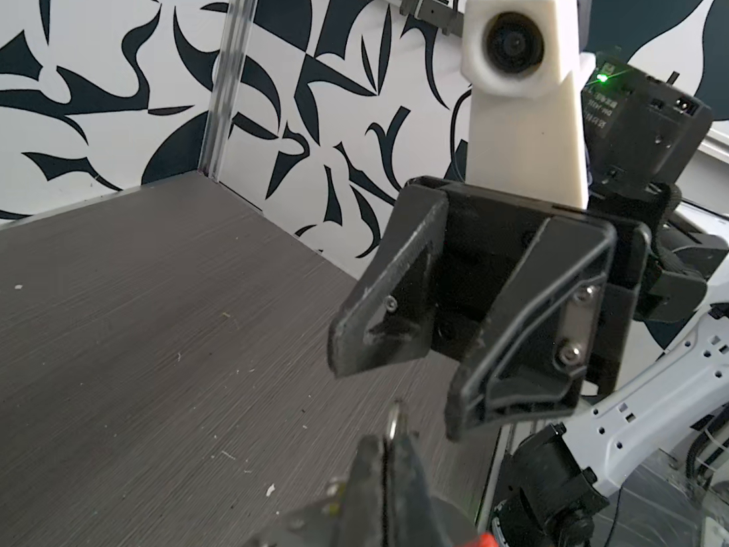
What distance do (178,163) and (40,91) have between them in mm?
304

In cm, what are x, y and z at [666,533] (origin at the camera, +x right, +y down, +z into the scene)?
(40.6, 32.0, 62.9)

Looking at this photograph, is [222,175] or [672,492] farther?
[222,175]

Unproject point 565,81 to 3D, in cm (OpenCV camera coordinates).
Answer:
(6.9, -6.1, 14.2)

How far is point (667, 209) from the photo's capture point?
23.3cm

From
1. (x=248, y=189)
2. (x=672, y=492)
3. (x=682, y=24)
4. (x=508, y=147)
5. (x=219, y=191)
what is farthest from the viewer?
(x=248, y=189)

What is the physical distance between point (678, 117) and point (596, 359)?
0.124 m

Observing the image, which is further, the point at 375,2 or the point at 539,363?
the point at 375,2

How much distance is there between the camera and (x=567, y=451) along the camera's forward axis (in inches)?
18.32

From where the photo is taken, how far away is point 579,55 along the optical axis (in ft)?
0.486

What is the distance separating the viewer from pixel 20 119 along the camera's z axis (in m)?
0.604

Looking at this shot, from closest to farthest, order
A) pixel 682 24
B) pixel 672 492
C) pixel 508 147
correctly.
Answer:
pixel 508 147, pixel 682 24, pixel 672 492

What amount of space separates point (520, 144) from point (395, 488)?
5.19 inches

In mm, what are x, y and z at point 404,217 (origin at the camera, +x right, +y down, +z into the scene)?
(15, -21, 164)

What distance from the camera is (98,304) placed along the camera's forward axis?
59.8 centimetres

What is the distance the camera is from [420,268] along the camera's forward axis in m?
0.171

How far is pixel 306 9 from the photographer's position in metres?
0.751

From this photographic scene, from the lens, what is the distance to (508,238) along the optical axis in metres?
0.168

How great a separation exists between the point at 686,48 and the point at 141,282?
79.6cm

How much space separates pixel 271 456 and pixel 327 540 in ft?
1.311

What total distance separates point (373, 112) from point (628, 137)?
60.9 cm

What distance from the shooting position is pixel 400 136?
0.760 m
